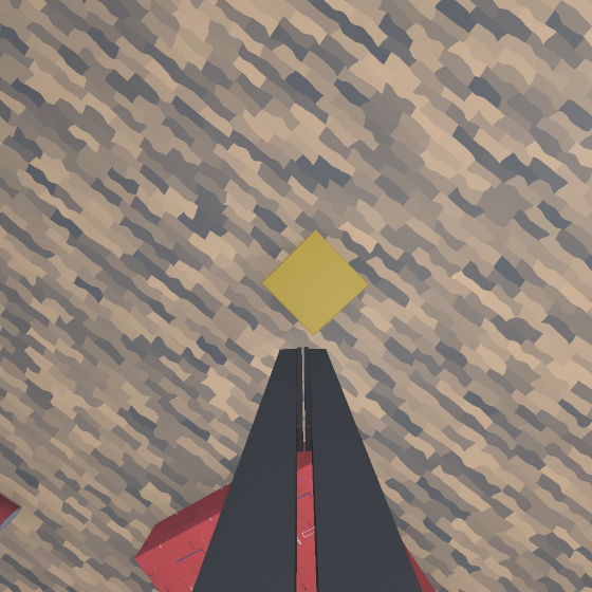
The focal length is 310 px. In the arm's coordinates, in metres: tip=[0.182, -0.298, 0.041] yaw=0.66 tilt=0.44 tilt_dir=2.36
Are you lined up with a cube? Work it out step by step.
Cube: at (314, 282)
Where the gripper would land: (312, 305)
Error right in the picture ≈ 0.003 m
Error up in the picture ≈ 0.018 m
Picture right, in the arm's axes = (cos(yaw), sin(yaw)) = (cos(0.66), sin(0.66)) = (0.790, 0.613)
Picture up, in the arm's axes = (-sin(yaw), cos(yaw)) = (-0.613, 0.790)
Move = error right × picture right + error up × picture up = 0.003 × (0.790, 0.613) + 0.018 × (-0.613, 0.790) = (-0.009, 0.016) m
Target = tip + move = (0.182, -0.298) + (-0.009, 0.016) = (0.173, -0.282) m
Distance to move = √((-0.009)² + 0.016²) = 0.018 m
Lined up (within 0.02 m)? 0.018 < 0.02, so yes
